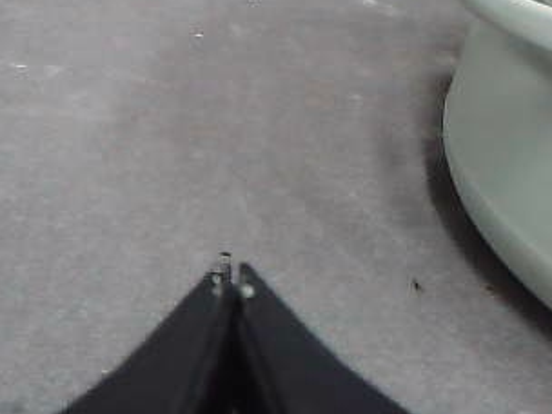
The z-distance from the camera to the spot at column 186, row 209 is 0.334m.
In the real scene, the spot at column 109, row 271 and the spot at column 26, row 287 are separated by 0.030m, point to point.
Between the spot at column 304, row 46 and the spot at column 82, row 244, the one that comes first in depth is the spot at column 82, row 244.
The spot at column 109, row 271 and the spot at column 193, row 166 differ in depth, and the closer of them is the spot at column 109, row 271.
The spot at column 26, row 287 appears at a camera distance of 0.289m.
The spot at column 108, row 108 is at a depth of 0.385m.
